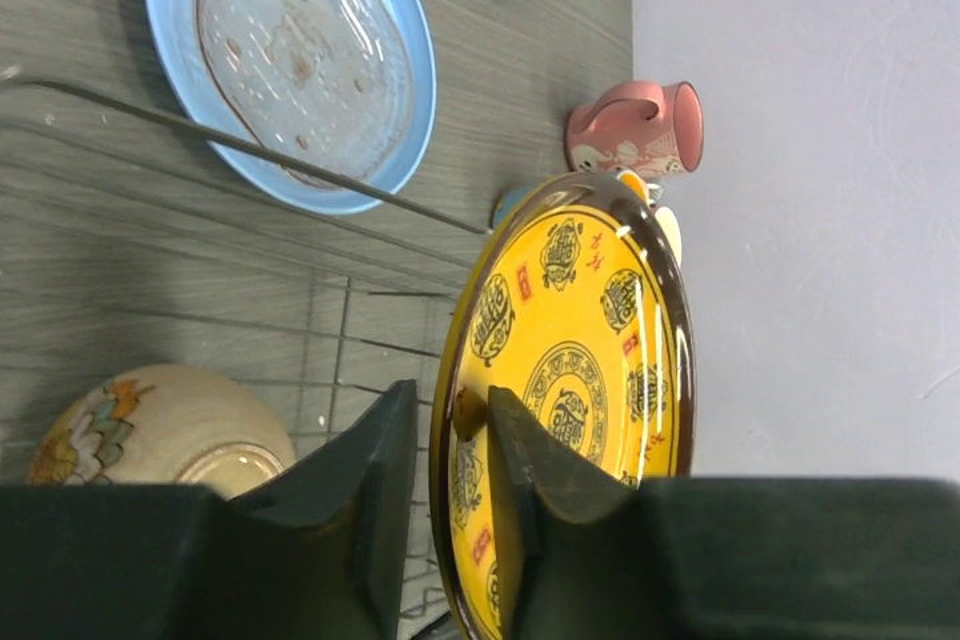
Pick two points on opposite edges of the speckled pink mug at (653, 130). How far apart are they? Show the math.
True size ≈ 13.6 cm
Edges: (566, 130), (702, 130)
Size in pixels = 702 - 566 = 136 px
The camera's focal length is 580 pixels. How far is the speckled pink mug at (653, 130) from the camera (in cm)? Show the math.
Depth = focal length × true size / size in pixels = 580 × 13.6 / 136 = 58.0 cm
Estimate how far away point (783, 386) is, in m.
0.710
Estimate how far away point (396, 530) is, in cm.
11.5
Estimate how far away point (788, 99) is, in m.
0.670
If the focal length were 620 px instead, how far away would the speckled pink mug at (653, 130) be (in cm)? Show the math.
Depth = focal length × true size / size in pixels = 620 × 13.6 / 136 = 62.0 cm
